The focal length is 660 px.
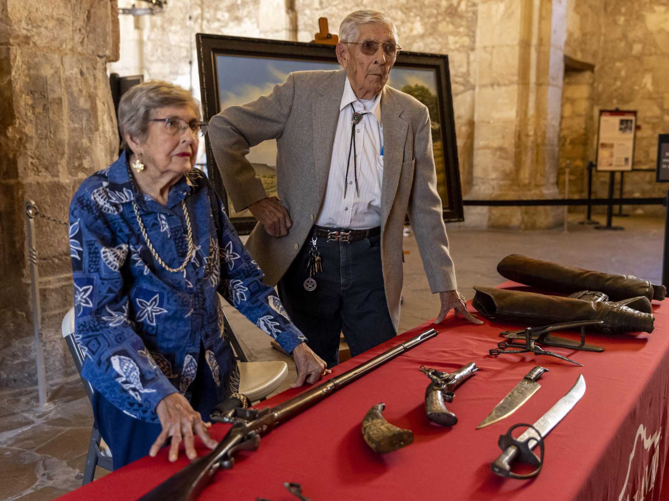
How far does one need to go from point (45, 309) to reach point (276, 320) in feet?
7.88

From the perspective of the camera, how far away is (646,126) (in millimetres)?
11506

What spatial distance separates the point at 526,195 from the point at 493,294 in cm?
784

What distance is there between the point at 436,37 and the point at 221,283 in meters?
9.17

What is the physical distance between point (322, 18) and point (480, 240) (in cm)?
522

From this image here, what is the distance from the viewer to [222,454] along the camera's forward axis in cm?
120

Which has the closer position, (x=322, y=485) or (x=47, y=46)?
(x=322, y=485)

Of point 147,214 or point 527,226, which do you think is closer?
point 147,214

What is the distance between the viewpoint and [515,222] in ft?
31.8

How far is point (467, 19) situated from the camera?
9.91m

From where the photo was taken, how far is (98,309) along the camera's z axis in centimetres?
145

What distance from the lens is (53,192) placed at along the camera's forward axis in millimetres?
3721

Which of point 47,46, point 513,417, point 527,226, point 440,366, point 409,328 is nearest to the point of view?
point 513,417

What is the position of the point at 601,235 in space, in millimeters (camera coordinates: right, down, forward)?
(3716, -215, 9126)

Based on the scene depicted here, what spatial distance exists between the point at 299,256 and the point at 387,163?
1.53 ft

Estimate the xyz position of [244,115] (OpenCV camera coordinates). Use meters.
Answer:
(-0.32, -0.48, 2.34)

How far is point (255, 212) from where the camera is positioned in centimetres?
240

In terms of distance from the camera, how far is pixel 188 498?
1.07m

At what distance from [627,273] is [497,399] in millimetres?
5442

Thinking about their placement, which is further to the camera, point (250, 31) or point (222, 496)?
point (250, 31)

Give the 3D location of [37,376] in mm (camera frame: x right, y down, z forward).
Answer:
(-1660, 706, 3663)

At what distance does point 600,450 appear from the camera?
1293 millimetres

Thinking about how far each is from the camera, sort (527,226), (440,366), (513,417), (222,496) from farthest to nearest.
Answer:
(527,226), (440,366), (513,417), (222,496)
